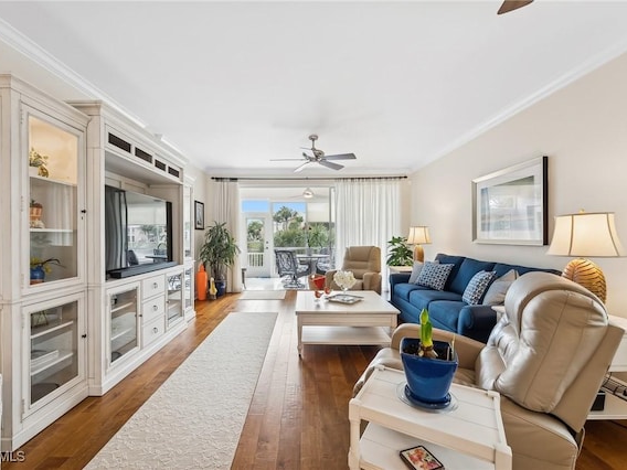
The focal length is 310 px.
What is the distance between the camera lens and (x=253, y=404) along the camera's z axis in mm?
2217

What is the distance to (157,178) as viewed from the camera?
3563 millimetres

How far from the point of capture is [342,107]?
10.9 ft

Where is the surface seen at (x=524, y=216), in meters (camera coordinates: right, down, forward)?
(2.17, -0.19, 3.26)

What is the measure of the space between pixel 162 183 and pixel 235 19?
254cm

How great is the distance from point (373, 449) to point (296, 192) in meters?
7.84

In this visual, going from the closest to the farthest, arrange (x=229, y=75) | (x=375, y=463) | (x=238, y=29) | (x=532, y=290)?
(x=375, y=463)
(x=532, y=290)
(x=238, y=29)
(x=229, y=75)

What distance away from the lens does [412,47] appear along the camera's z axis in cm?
228

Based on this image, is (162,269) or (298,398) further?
(162,269)

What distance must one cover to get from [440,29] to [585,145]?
5.23 ft

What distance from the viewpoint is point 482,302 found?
116 inches

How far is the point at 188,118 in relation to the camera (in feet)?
11.7

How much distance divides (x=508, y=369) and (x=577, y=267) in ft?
4.43

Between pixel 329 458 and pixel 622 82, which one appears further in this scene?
pixel 622 82

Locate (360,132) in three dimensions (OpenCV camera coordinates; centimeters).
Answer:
(62, -137, 416)

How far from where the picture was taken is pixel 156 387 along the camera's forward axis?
245 centimetres

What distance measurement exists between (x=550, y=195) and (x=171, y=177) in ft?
13.1

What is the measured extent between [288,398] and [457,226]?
3579 millimetres

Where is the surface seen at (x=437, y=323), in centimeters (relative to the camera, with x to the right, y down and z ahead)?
(125, 90, 317)

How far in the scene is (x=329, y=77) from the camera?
8.78ft

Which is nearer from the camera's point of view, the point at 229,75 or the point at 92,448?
the point at 92,448

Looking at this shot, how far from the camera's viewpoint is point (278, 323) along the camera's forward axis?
13.6ft

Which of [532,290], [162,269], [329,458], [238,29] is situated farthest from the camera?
[162,269]
